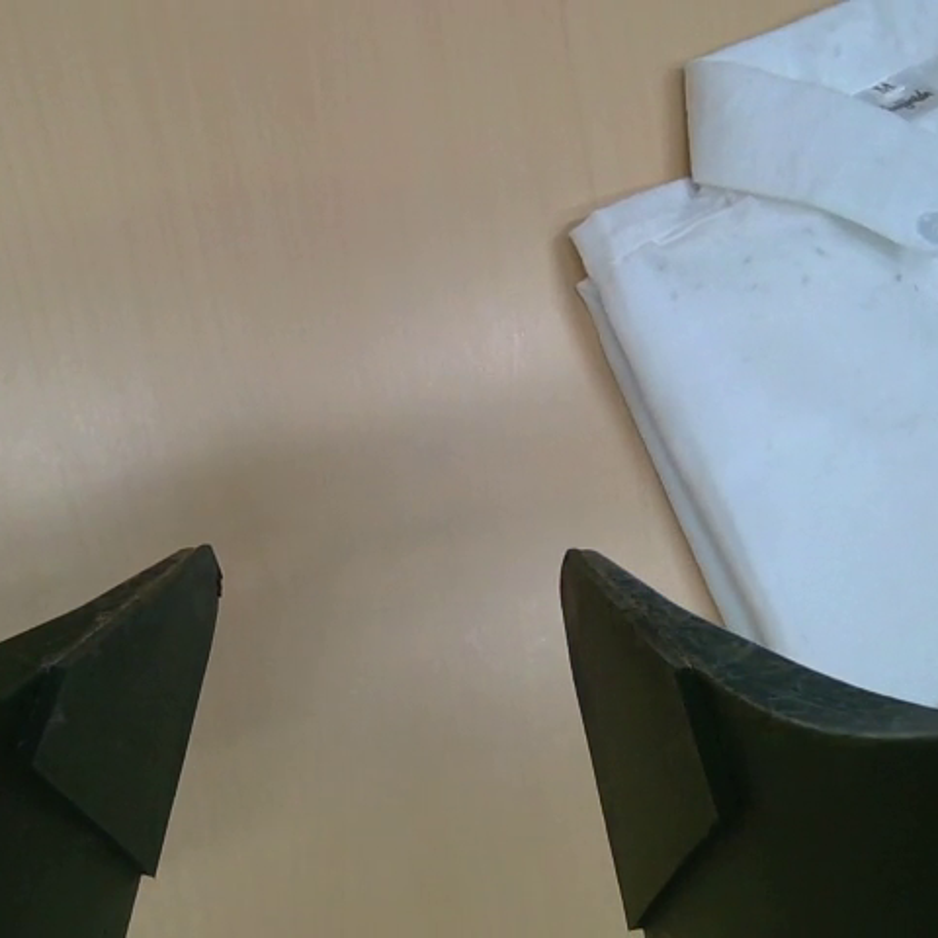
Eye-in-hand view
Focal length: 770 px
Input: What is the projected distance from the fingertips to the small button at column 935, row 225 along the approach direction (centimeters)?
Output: 15.8
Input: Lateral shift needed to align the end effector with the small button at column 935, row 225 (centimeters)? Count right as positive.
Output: +19.1
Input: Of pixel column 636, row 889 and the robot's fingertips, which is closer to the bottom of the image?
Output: pixel column 636, row 889
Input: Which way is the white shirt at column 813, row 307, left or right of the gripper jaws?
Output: right
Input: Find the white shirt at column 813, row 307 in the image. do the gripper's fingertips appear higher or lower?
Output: lower
